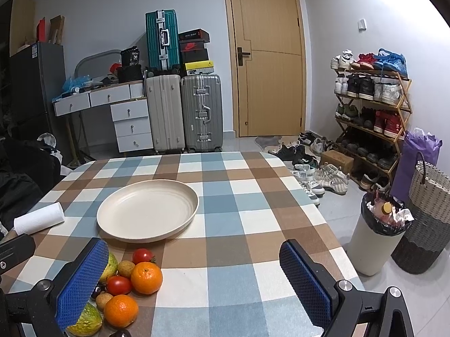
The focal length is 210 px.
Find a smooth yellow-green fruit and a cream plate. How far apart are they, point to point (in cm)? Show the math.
Smooth yellow-green fruit: pixel (87, 326), depth ≈ 16.2 cm
Cream plate: pixel (145, 211), depth ≈ 39.6 cm
Difference across the image ≈ 10.0 cm
Depth difference = 39.6 - 16.2 = 23.4 cm
Total distance = √(difference across the image² + depth difference²) = √(10.0² + 23.4²) = 25.4 cm
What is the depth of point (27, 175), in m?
0.61
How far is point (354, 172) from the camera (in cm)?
126.1
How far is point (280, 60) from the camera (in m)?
1.90
